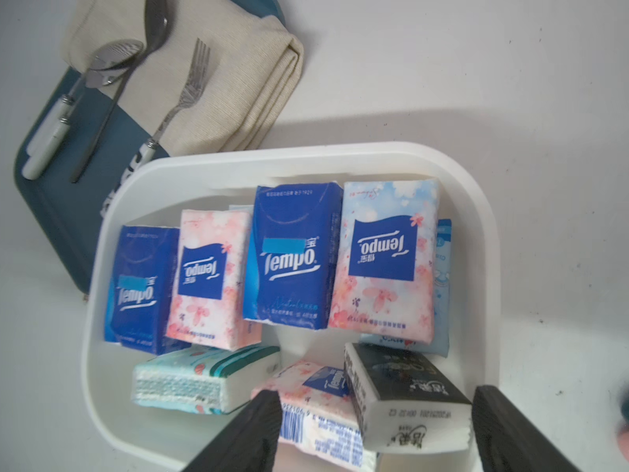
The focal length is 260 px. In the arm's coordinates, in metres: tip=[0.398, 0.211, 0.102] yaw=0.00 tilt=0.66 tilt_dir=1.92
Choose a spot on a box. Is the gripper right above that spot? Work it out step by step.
Box: pixel (290, 154)
Where the gripper would land: (375, 382)
Gap right in the picture ≈ -0.048 m
Gap up in the picture ≈ 0.103 m
Picture right, in the arm's axes = (cos(yaw), sin(yaw)) = (cos(0.00), sin(0.00)) = (1.000, 0.000)
Picture up, in the arm's axes = (-sin(yaw), cos(yaw)) = (0.000, 1.000)
Move = gap right × picture right + gap up × picture up = -0.048 × (1.000, 0.000) + 0.103 × (0.000, 1.000) = (-0.048, 0.103) m
Goal = tip + move = (0.398, 0.211) + (-0.048, 0.103) = (0.350, 0.314) m
Length of the move = √((-0.048)² + 0.103²) = 0.114 m
Lined up (within 0.02 m)? 0.114 ≥ 0.02, so no
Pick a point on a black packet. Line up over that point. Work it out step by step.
Black packet: pixel (403, 384)
Where the gripper would land: (375, 382)
Gap right in the picture ≈ 0.010 m
Gap up in the picture ≈ -0.002 m
Picture right, in the arm's axes = (cos(yaw), sin(yaw)) = (cos(0.00), sin(0.00)) = (1.000, 0.000)
Picture up, in the arm's axes = (-sin(yaw), cos(yaw)) = (0.000, 1.000)
Move = gap right × picture right + gap up × picture up = 0.010 × (1.000, 0.000) + (-0.002) × (0.000, 1.000) = (0.010, -0.002) m
Goal = tip + move = (0.398, 0.211) + (0.010, -0.002) = (0.408, 0.209) m
Length of the move = √(0.010² + (-0.002)²) = 0.010 m
Lined up before the move (within 0.02 m)? 0.010 < 0.02, so yes
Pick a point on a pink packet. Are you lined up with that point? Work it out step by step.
Pink packet: pixel (310, 392)
Where the gripper would land: (375, 382)
Gap right in the picture ≈ -0.042 m
Gap up in the picture ≈ -0.017 m
Picture right, in the arm's axes = (cos(yaw), sin(yaw)) = (cos(0.00), sin(0.00)) = (1.000, 0.000)
Picture up, in the arm's axes = (-sin(yaw), cos(yaw)) = (0.000, 1.000)
Move = gap right × picture right + gap up × picture up = -0.042 × (1.000, 0.000) + (-0.017) × (0.000, 1.000) = (-0.042, -0.017) m
Goal = tip + move = (0.398, 0.211) + (-0.042, -0.017) = (0.356, 0.194) m
Length of the move = √((-0.042)² + (-0.017)²) = 0.045 m
Lined up (within 0.02 m)? 0.045 ≥ 0.02, so no
